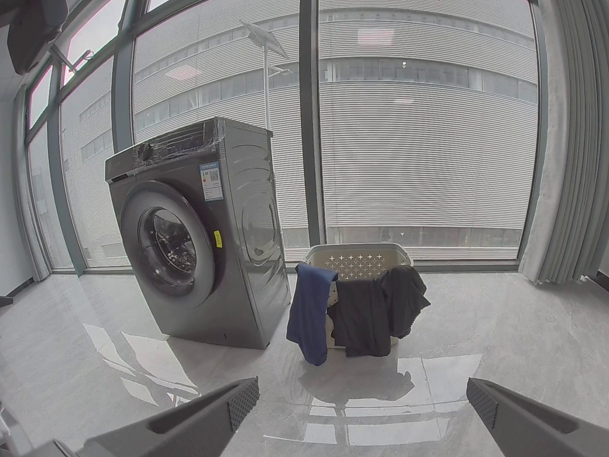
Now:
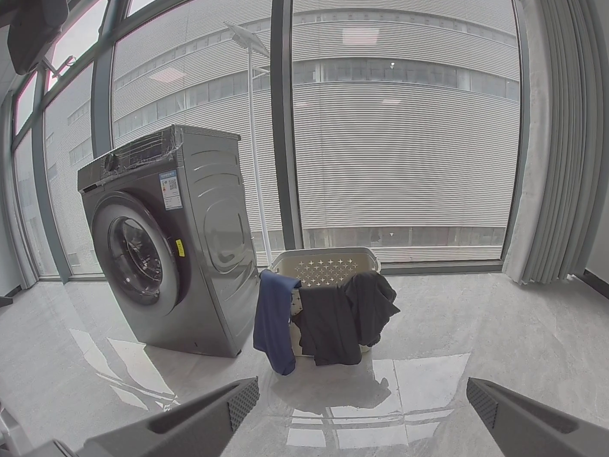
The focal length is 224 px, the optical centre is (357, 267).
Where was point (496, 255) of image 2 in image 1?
[511, 256]
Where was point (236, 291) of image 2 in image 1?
[266, 285]
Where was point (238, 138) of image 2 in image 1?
[269, 133]
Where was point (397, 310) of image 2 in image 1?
[427, 303]
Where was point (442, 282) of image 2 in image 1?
[461, 280]
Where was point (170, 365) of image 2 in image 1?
[196, 357]
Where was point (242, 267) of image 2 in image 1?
[271, 262]
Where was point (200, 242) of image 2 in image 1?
[238, 234]
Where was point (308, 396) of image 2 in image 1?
[340, 386]
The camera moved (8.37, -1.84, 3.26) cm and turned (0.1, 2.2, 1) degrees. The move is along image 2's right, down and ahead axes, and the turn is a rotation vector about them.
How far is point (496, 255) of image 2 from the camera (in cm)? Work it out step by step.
In image 1: (511, 256)
Lens distortion: too large to triangulate
Depth by eye ≈ 150.2 cm
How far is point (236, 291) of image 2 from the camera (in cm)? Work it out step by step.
In image 1: (266, 285)
Lens distortion: too large to triangulate
Depth by eye ≈ 82.5 cm
